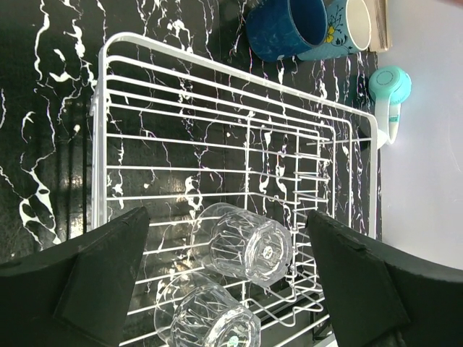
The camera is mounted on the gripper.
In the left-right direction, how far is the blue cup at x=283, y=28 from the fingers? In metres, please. Roughly 0.066 metres to the right.
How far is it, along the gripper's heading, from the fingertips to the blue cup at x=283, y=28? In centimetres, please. Approx. 29.5 centimetres.
